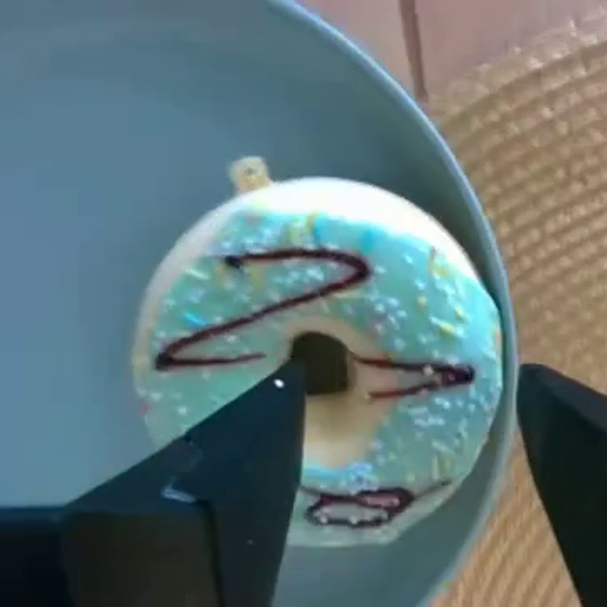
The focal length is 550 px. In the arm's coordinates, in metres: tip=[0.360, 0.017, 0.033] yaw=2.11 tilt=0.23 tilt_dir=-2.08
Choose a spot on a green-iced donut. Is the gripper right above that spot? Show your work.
Green-iced donut: at (324, 365)
Going straight down, the gripper lands at: (425, 385)
Error right in the image ≈ -0.022 m
Error up in the image ≈ 0.004 m
Image right, in the arm's axes = (cos(yaw), sin(yaw)) = (cos(2.11), sin(2.11)) = (-0.513, 0.858)
Image up, in the arm's axes = (-sin(yaw), cos(yaw)) = (-0.858, -0.513)
Move = error right * image right + error up * image up = -0.022 * (-0.513, 0.858) + 0.004 * (-0.858, -0.513) = (0.008, -0.021) m
Goal = tip + move = (0.360, 0.017) + (0.008, -0.021) = (0.368, -0.004) m
Length of the move = sqrt(0.008^2 + (-0.021)^2) = 0.022 m
Lined up (within 0.02 m)? 0.022 >= 0.02, so no
